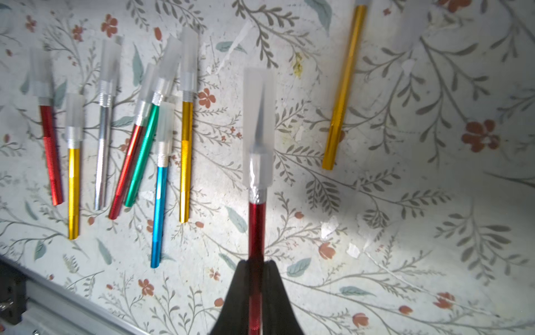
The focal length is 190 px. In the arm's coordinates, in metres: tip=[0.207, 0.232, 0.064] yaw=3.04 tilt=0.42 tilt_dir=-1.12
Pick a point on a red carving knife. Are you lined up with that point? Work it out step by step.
Red carving knife: at (256, 229)
Where the gripper would land: (276, 225)
Error right in the image ~ 0.001 m
Error up in the image ~ 0.026 m, after correcting for the viewing angle (in raw pixels, the point is below the landing spot)
Image right, in the arm's axes = (cos(yaw), sin(yaw)) = (cos(3.04), sin(3.04)) = (-0.995, 0.101)
Image up, in the arm's axes = (-sin(yaw), cos(yaw)) = (-0.101, -0.995)
Move = error right * image right + error up * image up = 0.001 * (-0.995, 0.101) + 0.026 * (-0.101, -0.995) = (-0.004, -0.026) m
Target = tip + move = (0.207, 0.232) + (-0.004, -0.026) = (0.203, 0.206) m
Length of the move = sqrt((-0.004)**2 + (-0.026)**2) = 0.026 m
Lined up (within 0.02 m)? 0.026 >= 0.02, so no
